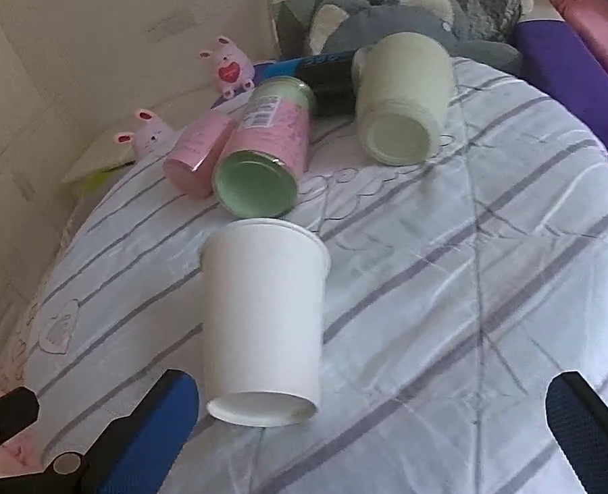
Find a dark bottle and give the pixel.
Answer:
(324, 77)

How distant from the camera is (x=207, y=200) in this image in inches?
15.36

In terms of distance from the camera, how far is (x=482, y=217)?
0.241 meters

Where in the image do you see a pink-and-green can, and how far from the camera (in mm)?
(261,153), 292 mm

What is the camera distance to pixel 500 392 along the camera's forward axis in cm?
16.5

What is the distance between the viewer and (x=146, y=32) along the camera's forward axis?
4.576 feet

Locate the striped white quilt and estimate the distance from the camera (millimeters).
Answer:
(444,336), 196 millimeters

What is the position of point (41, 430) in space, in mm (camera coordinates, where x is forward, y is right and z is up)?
(268, -222, -144)

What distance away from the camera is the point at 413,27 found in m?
0.827

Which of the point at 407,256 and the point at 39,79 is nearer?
the point at 407,256

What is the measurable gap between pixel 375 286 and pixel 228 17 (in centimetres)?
136.8

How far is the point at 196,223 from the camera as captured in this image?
368 millimetres

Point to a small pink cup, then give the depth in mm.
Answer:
(198, 153), 368 mm

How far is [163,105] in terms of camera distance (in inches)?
63.11

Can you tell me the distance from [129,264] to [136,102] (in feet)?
5.134

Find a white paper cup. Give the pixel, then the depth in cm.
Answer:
[264, 320], 18.2 cm

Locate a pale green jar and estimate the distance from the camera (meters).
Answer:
(400, 100), 0.276 meters

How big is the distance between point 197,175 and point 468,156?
23.2 cm

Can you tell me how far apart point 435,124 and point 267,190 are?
0.133m

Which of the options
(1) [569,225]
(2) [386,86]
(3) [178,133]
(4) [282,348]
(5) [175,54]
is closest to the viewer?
(4) [282,348]

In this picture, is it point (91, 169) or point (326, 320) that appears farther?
point (91, 169)

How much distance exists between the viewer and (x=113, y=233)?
0.424 metres

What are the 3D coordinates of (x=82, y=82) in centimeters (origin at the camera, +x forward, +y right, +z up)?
(164.9, -106.4, 75.7)
